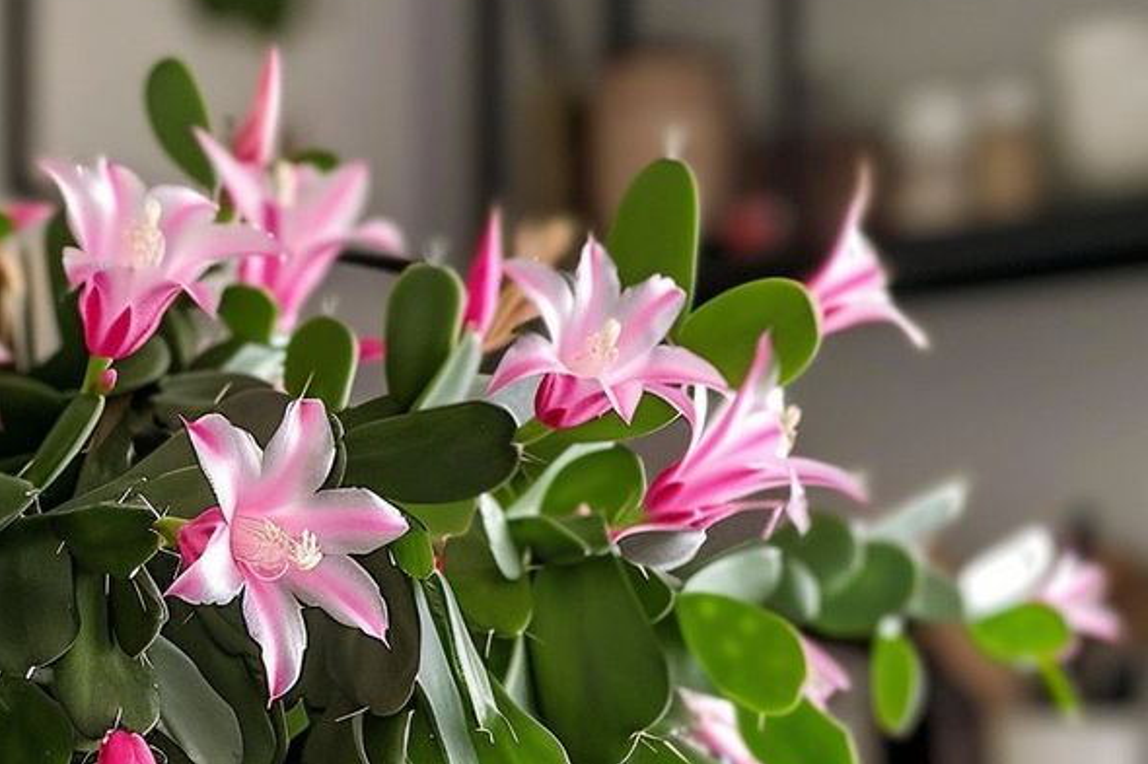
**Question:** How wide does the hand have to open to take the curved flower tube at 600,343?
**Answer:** 0.048 meters

